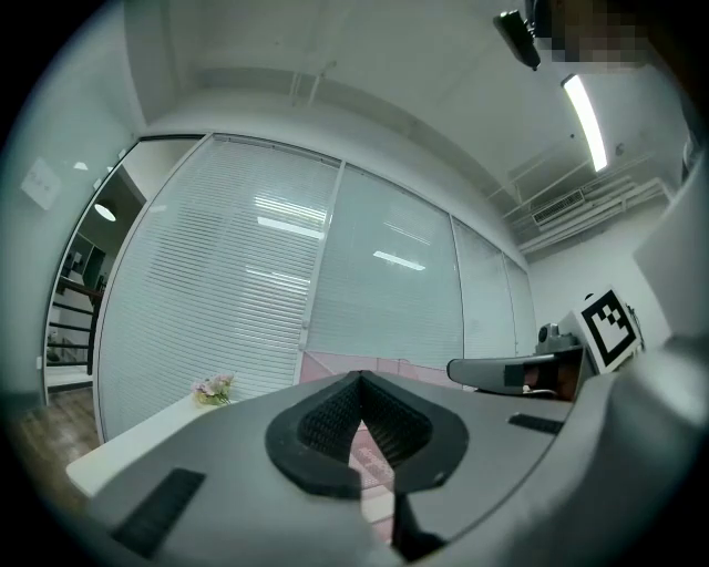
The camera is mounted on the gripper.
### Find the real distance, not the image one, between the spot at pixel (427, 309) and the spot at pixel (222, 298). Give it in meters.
1.081 meters

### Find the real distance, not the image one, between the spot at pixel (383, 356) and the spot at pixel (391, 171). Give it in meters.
1.402 meters

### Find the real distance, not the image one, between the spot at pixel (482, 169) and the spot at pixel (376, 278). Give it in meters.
2.370 meters

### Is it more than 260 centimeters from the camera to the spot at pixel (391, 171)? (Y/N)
N

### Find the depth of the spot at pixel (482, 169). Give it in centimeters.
170.5 centimeters

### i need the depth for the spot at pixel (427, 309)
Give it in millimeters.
979 millimeters

